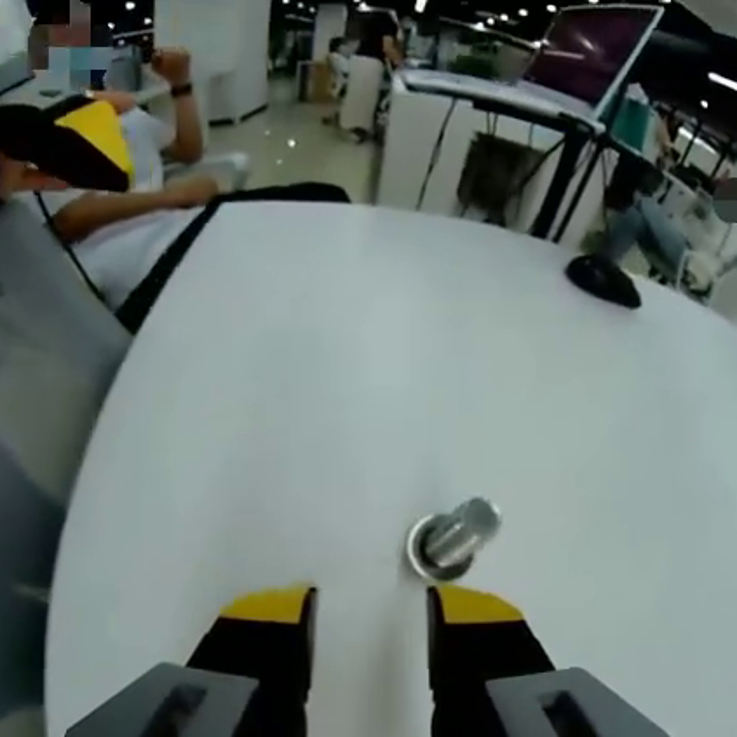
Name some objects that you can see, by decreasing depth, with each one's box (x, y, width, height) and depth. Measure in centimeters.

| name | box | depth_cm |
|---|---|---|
| black computer mouse | [566, 254, 75, 54] | 33.4 |
| silver metal bolt | [406, 498, 96, 84] | 15.5 |

